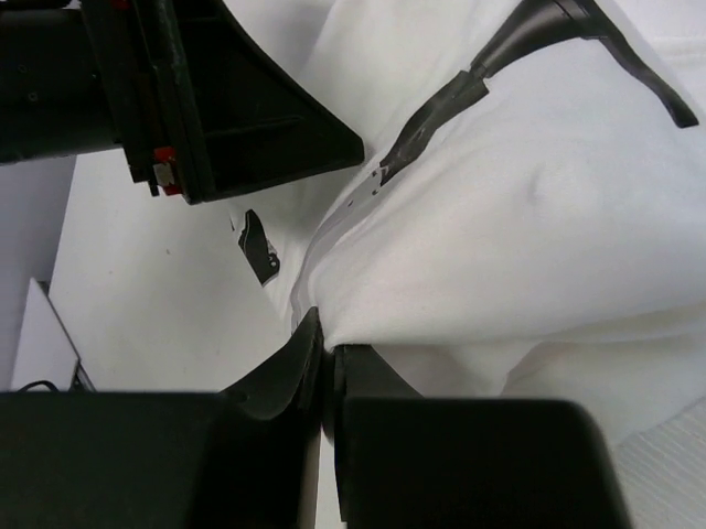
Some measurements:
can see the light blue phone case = No.
can see the white t-shirt = Yes.
